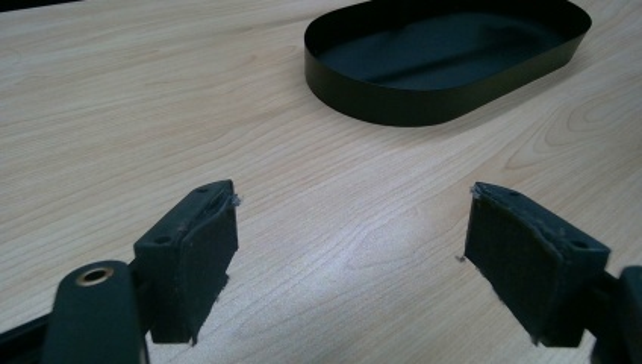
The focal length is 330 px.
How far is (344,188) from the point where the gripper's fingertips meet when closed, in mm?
86

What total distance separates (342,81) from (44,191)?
19.9cm

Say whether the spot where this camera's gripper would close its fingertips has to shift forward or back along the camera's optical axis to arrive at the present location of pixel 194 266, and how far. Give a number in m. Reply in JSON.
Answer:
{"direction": "back", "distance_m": 0.041}

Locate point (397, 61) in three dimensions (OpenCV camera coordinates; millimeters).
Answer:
(71, -113, 306)

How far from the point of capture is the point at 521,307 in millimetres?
76

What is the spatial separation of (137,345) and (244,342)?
102 mm

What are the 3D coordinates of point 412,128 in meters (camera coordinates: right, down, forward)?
(0.067, -0.040, 0.240)

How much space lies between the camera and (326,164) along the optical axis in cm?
21.4

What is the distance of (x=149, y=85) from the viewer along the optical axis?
10.77 inches

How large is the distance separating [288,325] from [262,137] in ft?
0.43

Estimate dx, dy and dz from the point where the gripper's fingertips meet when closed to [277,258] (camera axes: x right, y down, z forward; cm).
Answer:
(-3.2, 3.1, 5.3)

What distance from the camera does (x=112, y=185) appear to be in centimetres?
19.7

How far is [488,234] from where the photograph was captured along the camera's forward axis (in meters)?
0.09

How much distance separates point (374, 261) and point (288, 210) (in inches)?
2.21

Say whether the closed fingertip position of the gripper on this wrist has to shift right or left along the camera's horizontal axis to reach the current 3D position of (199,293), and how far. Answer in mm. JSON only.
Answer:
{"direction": "left", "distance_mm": 38}

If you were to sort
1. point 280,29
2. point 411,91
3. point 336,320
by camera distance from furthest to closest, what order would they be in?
point 280,29 → point 411,91 → point 336,320

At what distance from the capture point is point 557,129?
242 millimetres

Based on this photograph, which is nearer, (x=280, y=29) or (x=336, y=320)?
(x=336, y=320)

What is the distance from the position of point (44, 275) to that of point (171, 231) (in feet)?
0.45

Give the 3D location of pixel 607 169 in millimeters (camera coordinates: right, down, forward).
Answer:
(188, -9, 214)

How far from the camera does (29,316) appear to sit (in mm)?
145

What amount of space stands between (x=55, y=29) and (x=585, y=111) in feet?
1.66

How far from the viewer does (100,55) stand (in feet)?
1.01

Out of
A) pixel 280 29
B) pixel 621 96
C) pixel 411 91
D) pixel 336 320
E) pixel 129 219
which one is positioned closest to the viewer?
pixel 336 320

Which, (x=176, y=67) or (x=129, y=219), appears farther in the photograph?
(x=176, y=67)

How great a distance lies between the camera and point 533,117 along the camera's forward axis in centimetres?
25.2

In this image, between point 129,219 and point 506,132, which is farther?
point 506,132
